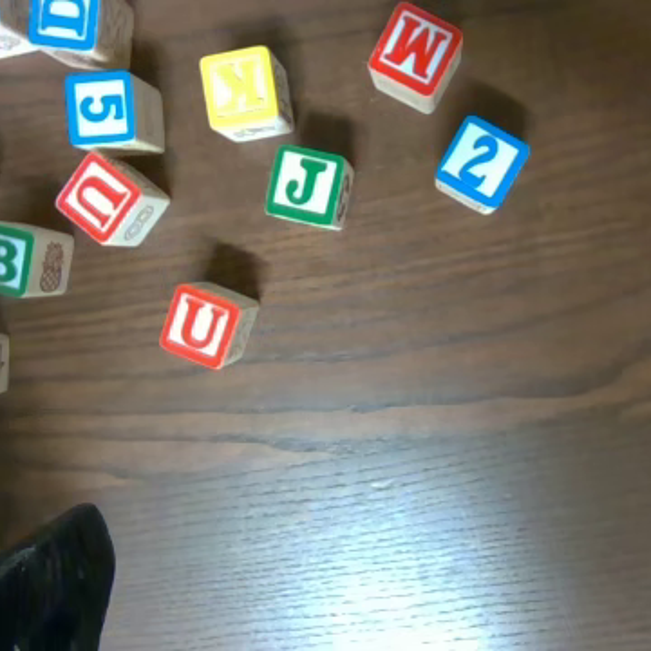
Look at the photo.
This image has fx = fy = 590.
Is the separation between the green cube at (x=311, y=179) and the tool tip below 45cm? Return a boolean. True
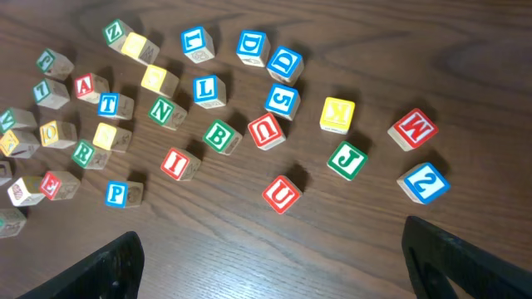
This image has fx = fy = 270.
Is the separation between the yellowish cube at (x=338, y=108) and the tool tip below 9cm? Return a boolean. False
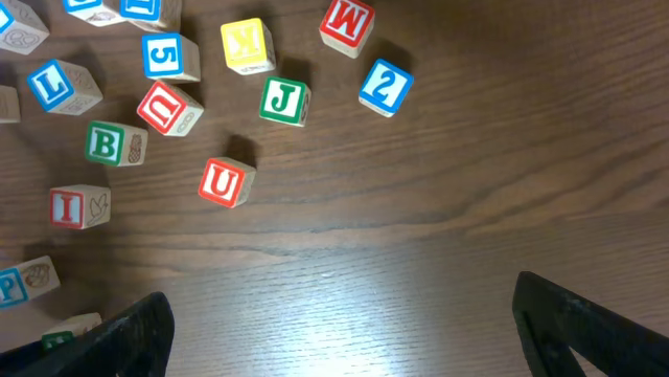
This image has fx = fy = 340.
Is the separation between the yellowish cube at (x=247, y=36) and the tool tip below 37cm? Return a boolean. True
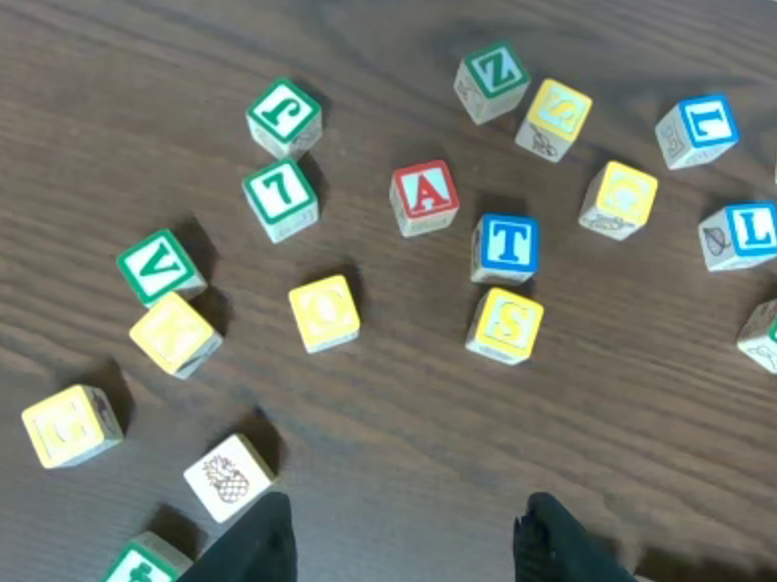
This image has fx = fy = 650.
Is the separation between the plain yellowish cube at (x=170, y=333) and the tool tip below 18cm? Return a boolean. False
